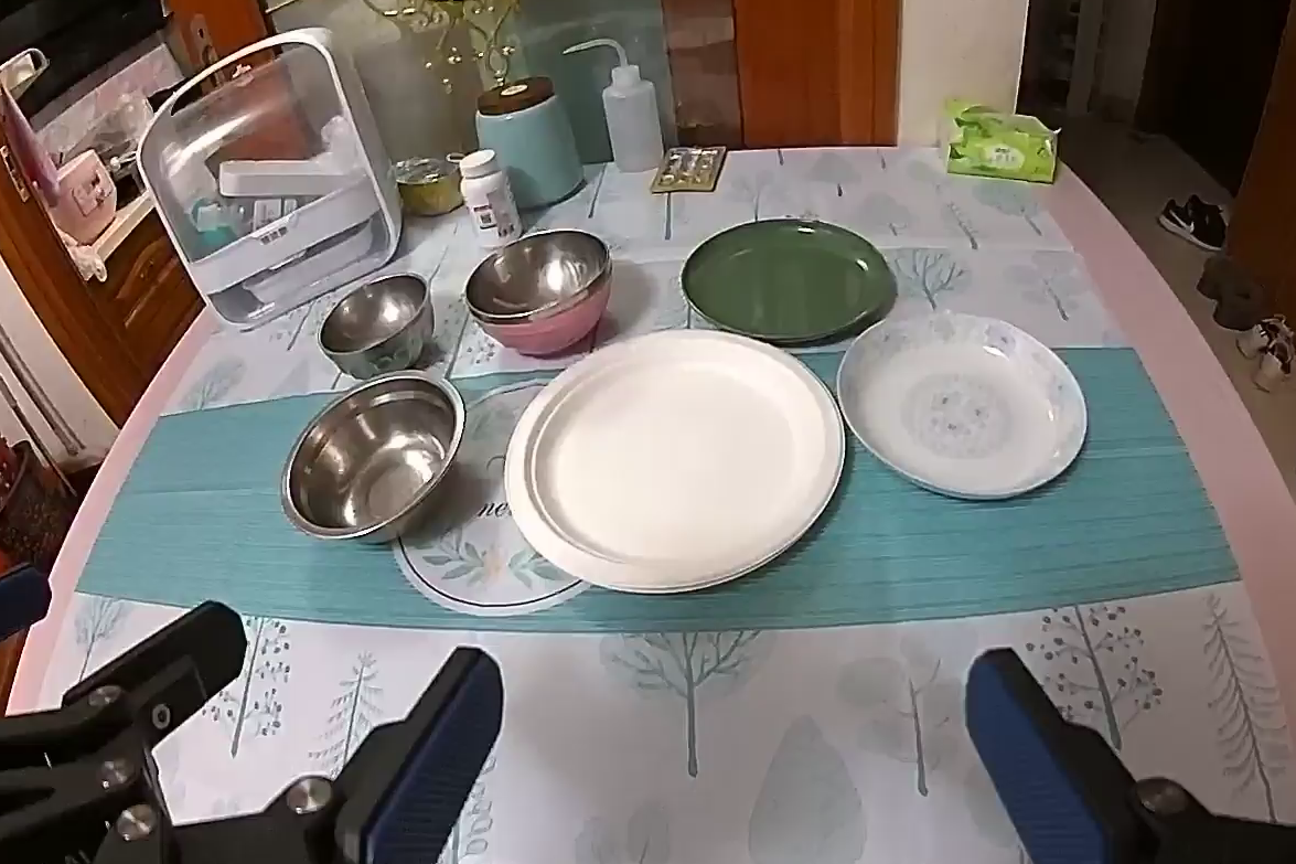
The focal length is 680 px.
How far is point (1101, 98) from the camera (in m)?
2.566
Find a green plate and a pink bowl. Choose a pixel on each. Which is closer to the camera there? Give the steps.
Green plate: at (777, 280), depth ≈ 56.9 cm
Pink bowl: at (550, 336), depth ≈ 49.2 cm
Depths: 49.2 < 56.9
Closer to the camera: pink bowl
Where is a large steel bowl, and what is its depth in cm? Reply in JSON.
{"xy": [366, 470], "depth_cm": 45.8}
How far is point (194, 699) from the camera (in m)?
0.098
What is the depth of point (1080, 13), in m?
2.248
